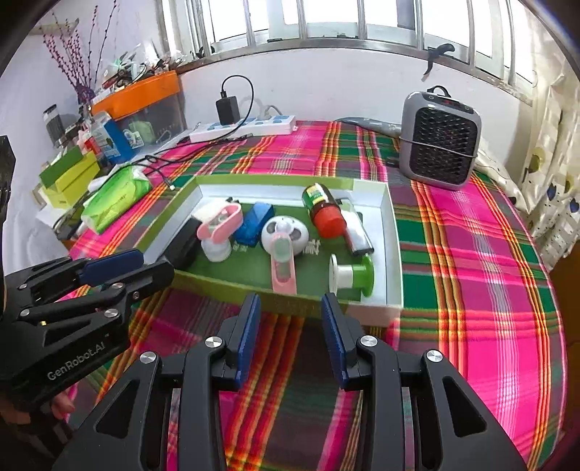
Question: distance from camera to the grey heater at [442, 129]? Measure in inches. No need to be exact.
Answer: The depth is 8 inches.

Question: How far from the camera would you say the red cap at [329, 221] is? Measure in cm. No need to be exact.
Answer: About 20 centimeters.

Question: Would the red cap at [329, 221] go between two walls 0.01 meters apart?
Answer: No

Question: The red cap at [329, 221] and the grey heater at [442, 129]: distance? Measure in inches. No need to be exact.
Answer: Roughly 8 inches in a straight line.

